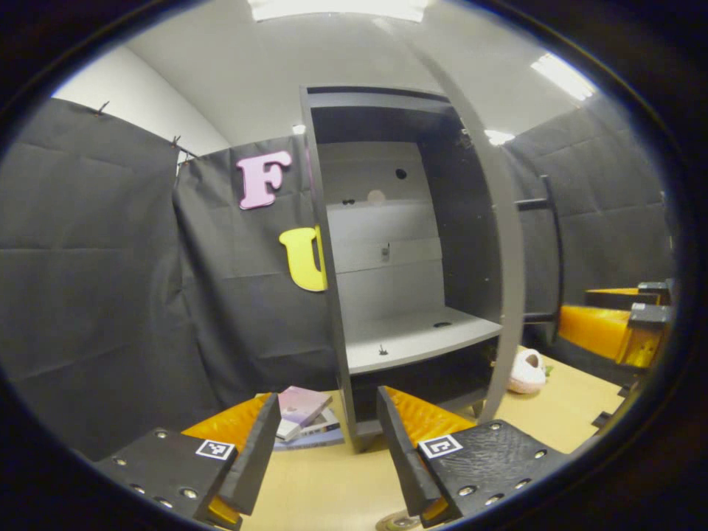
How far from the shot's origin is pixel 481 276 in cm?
53.3

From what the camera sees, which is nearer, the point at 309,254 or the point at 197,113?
the point at 309,254

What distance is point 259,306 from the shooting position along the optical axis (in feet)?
3.035

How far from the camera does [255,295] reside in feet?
3.043

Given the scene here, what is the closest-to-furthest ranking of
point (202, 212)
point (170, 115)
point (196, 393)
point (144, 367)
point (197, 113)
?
point (144, 367) → point (196, 393) → point (202, 212) → point (170, 115) → point (197, 113)

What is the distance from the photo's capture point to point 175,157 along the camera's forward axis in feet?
3.012

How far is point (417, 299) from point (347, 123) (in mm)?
613

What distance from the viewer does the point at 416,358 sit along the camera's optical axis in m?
0.413

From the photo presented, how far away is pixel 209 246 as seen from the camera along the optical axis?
91.5cm

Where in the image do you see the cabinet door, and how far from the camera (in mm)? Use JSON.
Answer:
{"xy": [507, 243], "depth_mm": 424}

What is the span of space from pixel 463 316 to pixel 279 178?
3.378ft

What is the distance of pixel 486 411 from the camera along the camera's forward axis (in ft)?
1.463

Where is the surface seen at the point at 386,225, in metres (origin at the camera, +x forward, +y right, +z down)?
(0.693, 0.098, -0.136)

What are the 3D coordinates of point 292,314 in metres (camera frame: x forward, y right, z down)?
(0.947, -0.256, 0.236)

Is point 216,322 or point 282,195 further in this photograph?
point 282,195

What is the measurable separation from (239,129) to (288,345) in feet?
9.582

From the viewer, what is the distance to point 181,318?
0.794 m

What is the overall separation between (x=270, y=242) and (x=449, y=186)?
2.501ft
